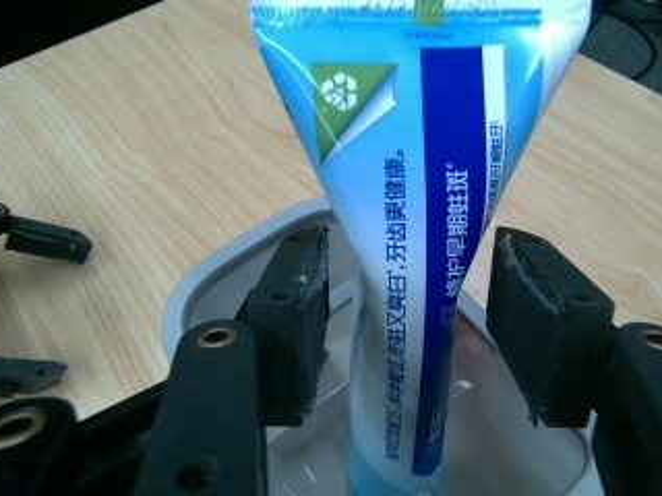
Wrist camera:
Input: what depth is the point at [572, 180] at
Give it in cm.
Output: Around 28.5 cm.
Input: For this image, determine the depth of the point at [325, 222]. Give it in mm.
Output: Maybe 153 mm.
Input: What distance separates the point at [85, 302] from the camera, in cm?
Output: Approximately 27.4 cm.
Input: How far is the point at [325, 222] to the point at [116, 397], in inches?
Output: The distance is about 6.4 in.
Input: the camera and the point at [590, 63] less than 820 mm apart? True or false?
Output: true
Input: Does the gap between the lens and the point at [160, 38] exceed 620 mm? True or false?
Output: false
